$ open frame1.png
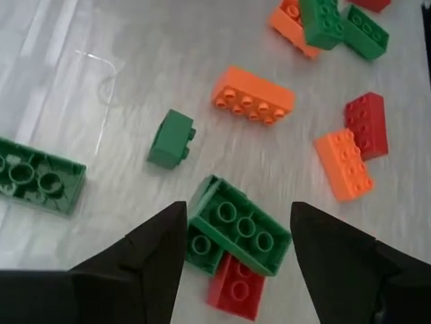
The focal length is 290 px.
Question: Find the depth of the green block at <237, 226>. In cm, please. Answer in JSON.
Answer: {"value_cm": 18.6}

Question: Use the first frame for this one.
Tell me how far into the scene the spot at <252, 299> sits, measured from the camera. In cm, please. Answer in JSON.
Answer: {"value_cm": 20.2}

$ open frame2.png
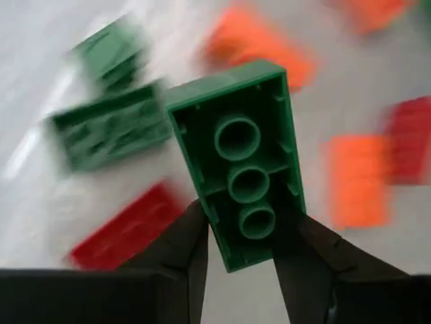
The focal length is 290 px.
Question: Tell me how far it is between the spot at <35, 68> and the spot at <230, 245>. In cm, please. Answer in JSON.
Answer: {"value_cm": 14.6}

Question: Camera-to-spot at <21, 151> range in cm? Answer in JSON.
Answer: {"value_cm": 15.6}

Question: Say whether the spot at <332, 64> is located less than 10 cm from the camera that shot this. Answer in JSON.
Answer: {"value": false}

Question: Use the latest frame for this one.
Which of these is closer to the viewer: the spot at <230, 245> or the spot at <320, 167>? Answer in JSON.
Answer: {"value": "spot at <230, 245>"}

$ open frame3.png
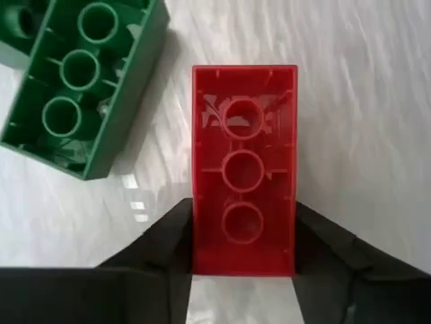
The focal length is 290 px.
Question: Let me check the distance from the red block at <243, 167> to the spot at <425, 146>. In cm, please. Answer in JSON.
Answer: {"value_cm": 7.3}

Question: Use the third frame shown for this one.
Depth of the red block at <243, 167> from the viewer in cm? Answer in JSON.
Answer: {"value_cm": 8.9}

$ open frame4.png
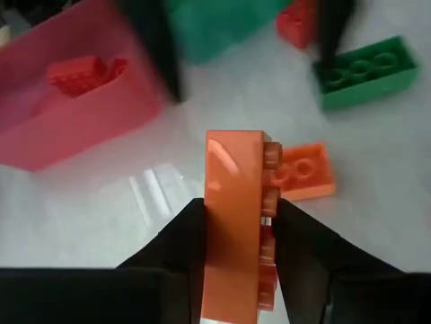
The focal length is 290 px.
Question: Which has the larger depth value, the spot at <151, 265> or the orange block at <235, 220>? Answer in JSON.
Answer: {"value": "orange block at <235, 220>"}

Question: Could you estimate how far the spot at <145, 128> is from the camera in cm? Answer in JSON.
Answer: {"value_cm": 27.8}

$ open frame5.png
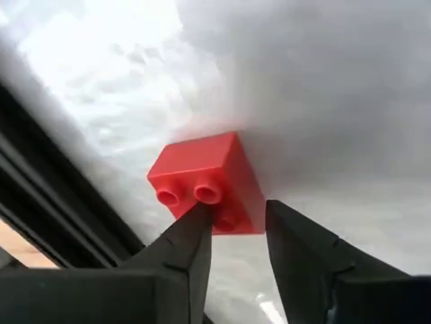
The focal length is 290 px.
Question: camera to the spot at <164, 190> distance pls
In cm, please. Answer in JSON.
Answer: {"value_cm": 10.2}

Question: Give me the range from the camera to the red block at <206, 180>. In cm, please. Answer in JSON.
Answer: {"value_cm": 9.6}

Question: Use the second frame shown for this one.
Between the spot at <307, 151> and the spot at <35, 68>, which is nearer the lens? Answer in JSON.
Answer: {"value": "spot at <35, 68>"}

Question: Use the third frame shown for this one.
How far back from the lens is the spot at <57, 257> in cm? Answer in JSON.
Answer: {"value_cm": 11.2}

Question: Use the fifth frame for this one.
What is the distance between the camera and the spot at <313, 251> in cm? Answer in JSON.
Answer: {"value_cm": 6.7}

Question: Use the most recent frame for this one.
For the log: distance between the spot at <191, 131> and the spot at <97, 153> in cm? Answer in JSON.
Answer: {"value_cm": 5.1}

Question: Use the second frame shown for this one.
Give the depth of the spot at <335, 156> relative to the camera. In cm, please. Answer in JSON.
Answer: {"value_cm": 21.4}

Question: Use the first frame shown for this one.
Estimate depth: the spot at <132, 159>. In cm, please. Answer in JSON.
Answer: {"value_cm": 21.6}

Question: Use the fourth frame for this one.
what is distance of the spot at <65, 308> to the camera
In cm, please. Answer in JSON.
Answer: {"value_cm": 3.6}

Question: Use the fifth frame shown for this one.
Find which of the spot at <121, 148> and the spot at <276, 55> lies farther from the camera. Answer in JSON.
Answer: {"value": "spot at <121, 148>"}

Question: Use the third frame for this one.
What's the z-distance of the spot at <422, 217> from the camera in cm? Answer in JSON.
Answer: {"value_cm": 11.0}

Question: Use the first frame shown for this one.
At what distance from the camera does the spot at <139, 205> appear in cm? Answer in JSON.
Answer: {"value_cm": 21.0}

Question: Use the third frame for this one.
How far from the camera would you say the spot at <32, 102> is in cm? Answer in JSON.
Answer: {"value_cm": 8.9}

